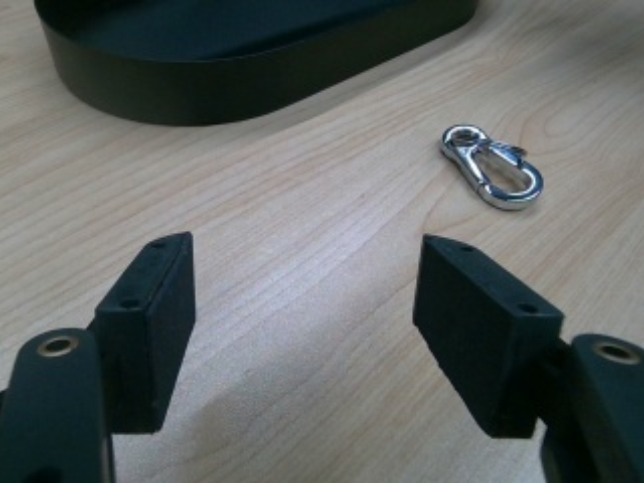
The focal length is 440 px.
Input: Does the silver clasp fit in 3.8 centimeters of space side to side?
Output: yes
